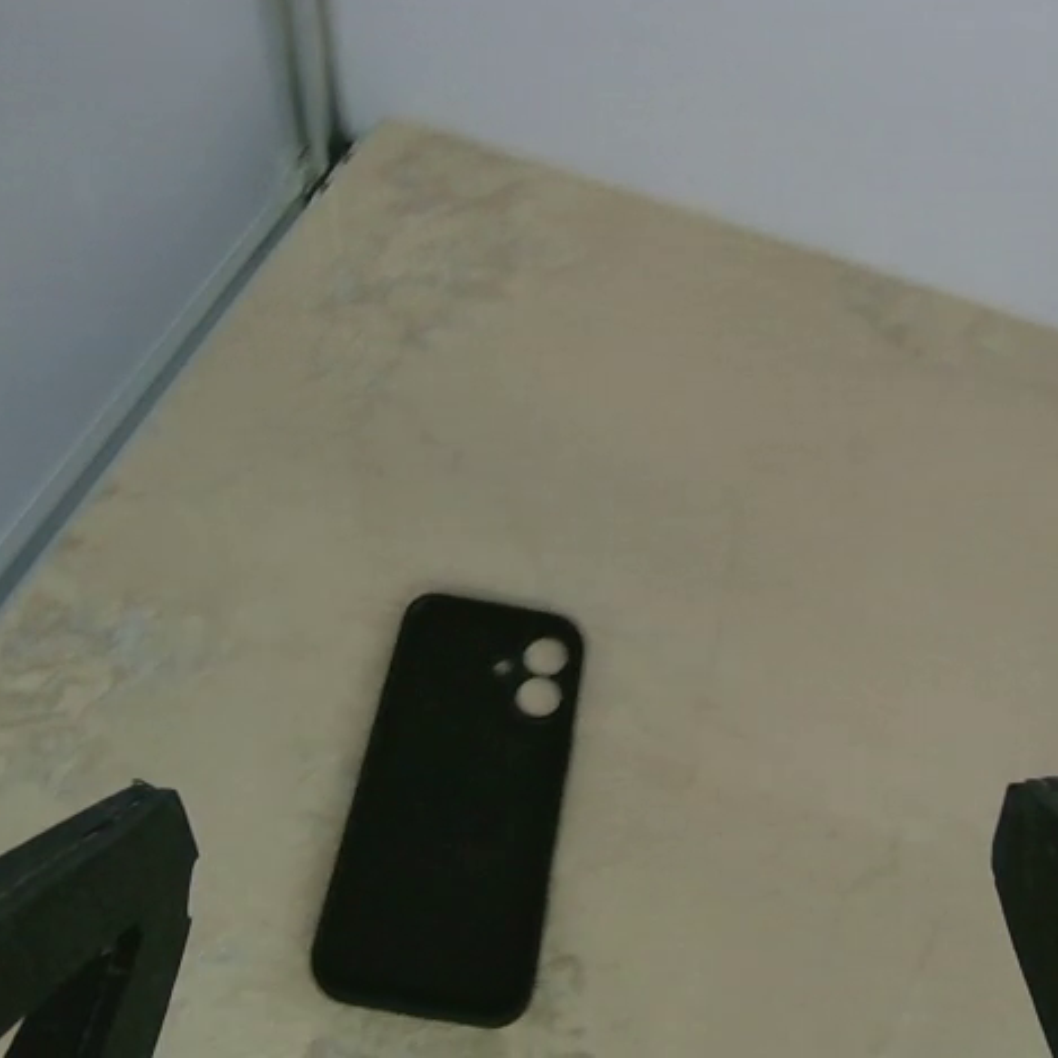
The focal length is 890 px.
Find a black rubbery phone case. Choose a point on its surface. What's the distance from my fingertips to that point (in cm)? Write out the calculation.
Where the fingertips would meet: at (592, 831), depth ≈ 9.5 cm
Black rubbery phone case: at (429, 932), depth ≈ 30.3 cm
Forward = object depth − fingertip depth = 30.3 − 9.5 = 20.8 cm
Right of the fingertips ≈ -5.3 cm
Down from the fingertips ≈ 10.9 cm
Total distance = √(forward² + right² + down²) = √(20.8² + (-5.3)² + 10.9²) = 24.1 cm
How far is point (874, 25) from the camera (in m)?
0.405
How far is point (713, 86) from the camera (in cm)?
45.4
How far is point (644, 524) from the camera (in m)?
0.402
